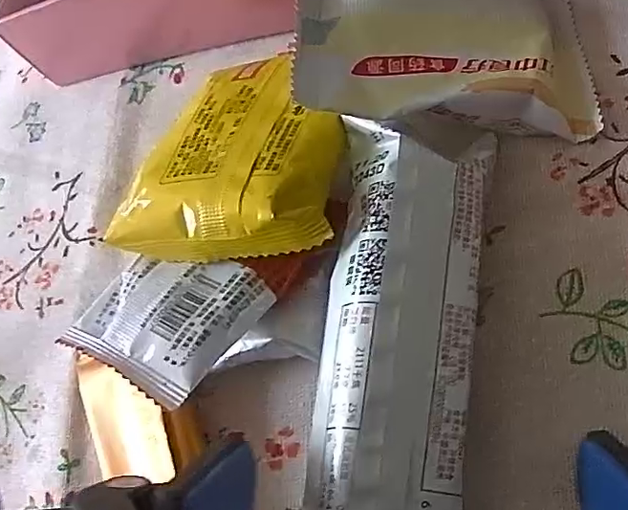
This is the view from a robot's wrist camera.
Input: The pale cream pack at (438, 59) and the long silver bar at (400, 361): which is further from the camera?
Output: The pale cream pack is the more distant one.
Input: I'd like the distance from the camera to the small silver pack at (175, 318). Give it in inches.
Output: Estimated at 6.8 in.
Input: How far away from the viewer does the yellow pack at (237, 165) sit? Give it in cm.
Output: I'd estimate 17.6 cm.
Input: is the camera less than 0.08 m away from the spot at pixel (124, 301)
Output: No
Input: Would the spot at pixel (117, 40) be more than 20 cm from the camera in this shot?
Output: Yes
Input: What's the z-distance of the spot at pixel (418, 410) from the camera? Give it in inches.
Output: Roughly 5.9 in.
